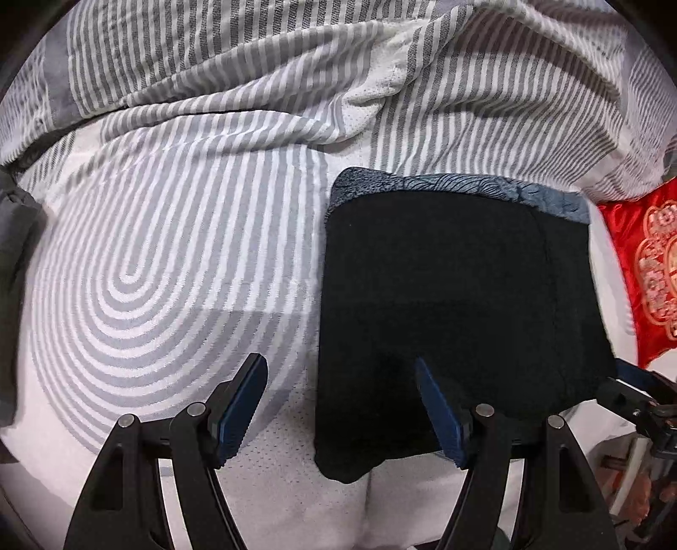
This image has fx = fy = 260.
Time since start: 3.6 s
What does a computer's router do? Directs data between networks
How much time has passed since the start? 3.6 seconds
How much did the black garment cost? I can't tell from the photo.
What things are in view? Striped bedding, a folded black garment, a shiny red patterned fabric item, a dark grey item and black gripper fingers.
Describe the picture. A folded black garment with a patterned blue-grey band lies on grey-and-white striped bedding, with black robot grippers reaching in from below.
Any idea how far the black pants at (448, 304) is from the rumpled striped duvet at (296, 72) (cm)? Return JSON. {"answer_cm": 23.7}
